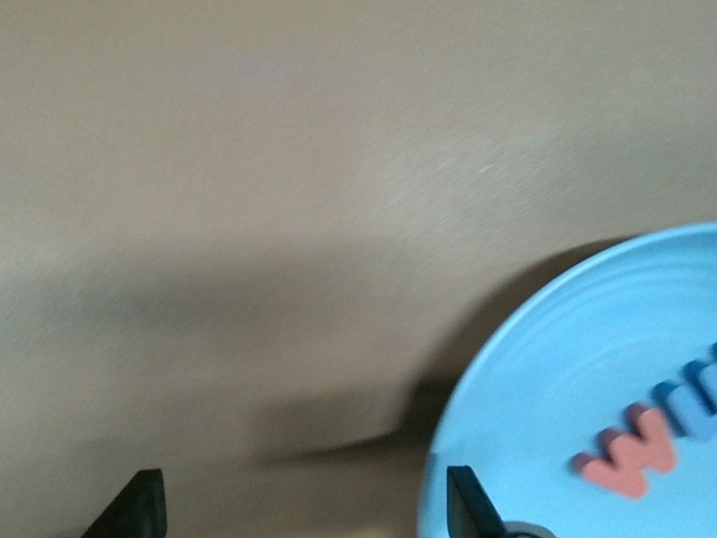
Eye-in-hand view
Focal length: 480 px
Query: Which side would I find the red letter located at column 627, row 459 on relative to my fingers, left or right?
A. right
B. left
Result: A. right
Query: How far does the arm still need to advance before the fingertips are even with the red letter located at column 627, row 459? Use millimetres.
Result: 9 millimetres.
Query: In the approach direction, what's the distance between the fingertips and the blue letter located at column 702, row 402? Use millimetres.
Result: 14 millimetres.
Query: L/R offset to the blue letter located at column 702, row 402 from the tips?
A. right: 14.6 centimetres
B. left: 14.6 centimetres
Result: A. right: 14.6 centimetres
